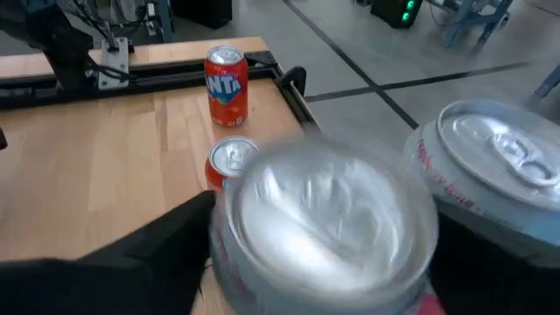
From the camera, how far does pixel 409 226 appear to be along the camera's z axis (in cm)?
8.0

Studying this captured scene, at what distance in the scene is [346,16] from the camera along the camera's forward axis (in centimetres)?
312.0

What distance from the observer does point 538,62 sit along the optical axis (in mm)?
2633

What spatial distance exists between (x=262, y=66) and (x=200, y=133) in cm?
22.4

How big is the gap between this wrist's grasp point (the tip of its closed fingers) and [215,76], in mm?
353

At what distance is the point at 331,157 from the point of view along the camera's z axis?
0.303ft

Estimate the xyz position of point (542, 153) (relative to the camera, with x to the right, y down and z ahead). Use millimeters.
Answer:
(93, -2, 100)

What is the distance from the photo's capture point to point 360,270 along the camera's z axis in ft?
0.24

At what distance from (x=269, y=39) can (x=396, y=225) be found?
2.73 m

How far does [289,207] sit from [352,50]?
108.54 inches

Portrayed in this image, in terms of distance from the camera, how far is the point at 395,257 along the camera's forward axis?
0.245 ft

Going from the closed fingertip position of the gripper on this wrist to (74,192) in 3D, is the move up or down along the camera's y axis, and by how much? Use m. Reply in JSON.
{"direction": "down", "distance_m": 0.028}

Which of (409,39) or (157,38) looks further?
(409,39)

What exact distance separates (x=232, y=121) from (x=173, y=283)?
41.7 centimetres

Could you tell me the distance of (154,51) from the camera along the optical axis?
0.64 meters

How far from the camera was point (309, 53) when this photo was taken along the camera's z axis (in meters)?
2.46

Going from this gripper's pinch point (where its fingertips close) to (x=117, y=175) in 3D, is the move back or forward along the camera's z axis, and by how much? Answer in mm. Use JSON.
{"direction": "forward", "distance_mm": 295}

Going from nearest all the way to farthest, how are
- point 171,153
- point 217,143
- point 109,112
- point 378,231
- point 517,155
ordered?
point 378,231, point 517,155, point 217,143, point 171,153, point 109,112

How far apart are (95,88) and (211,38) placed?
7.215 ft

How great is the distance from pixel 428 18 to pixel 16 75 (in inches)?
147.87

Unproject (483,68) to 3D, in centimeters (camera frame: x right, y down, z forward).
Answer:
(180.5, -78.7, 249.0)

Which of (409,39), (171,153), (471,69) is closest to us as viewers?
(171,153)

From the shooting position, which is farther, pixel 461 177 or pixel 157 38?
pixel 157 38

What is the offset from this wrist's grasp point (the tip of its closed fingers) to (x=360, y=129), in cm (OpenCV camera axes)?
(51.2, -20.2, 170.5)

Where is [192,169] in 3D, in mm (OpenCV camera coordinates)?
(-127, 17, 423)

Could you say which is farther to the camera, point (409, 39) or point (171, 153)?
point (409, 39)

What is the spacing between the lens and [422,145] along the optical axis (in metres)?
0.11
